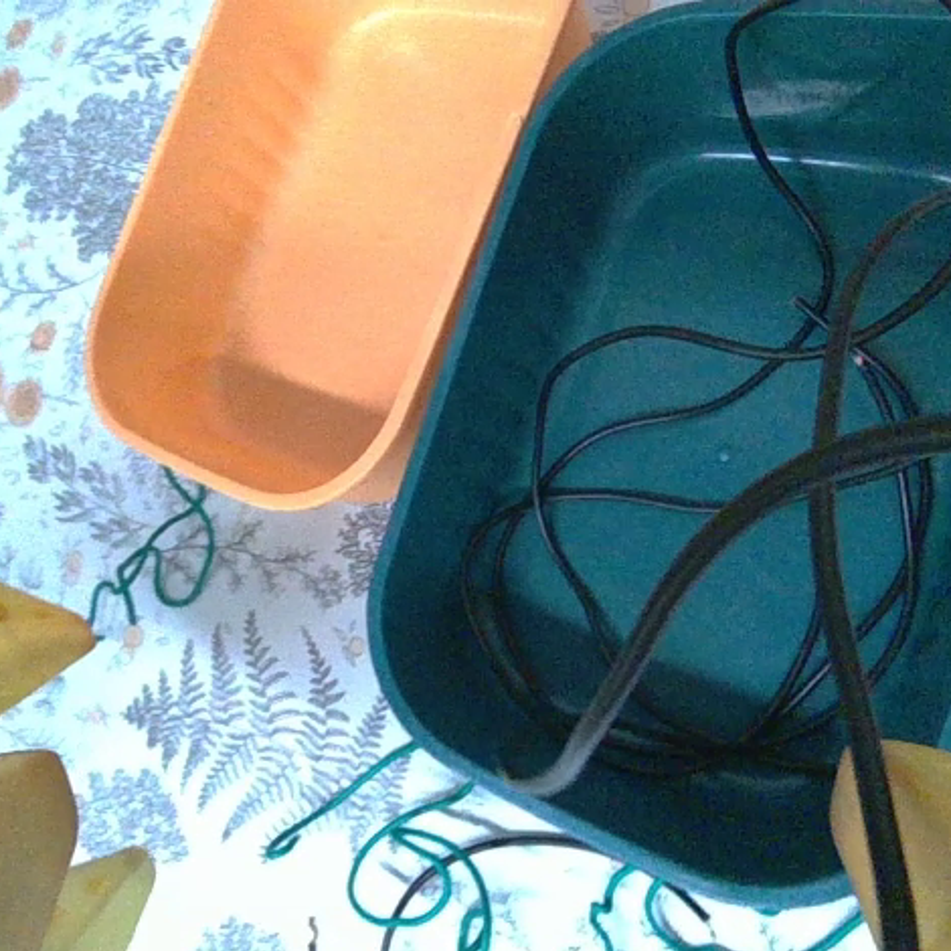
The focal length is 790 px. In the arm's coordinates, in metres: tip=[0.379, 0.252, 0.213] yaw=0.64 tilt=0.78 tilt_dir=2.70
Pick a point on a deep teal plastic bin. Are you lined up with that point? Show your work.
Deep teal plastic bin: pixel (638, 213)
Going straight down, the gripper lands at: (694, 705)
Offset right in the image: about -0.004 m
Offset up in the image: about 0.181 m
Image right, in the arm's axes = (cos(yaw), sin(yaw)) = (cos(0.64), sin(0.64)) = (0.802, 0.597)
Image up, in the arm's axes = (-sin(yaw), cos(yaw)) = (-0.597, 0.802)
Move = offset right * image right + offset up * image up = -0.004 * (0.802, 0.597) + 0.181 * (-0.597, 0.802) = (-0.111, 0.143) m
Goal = tip + move = (0.379, 0.252) + (-0.111, 0.143) = (0.268, 0.395) m
Distance to move = sqrt((-0.111)^2 + 0.143^2) = 0.181 m
Lined up (within 0.02 m)? 0.181 >= 0.02, so no
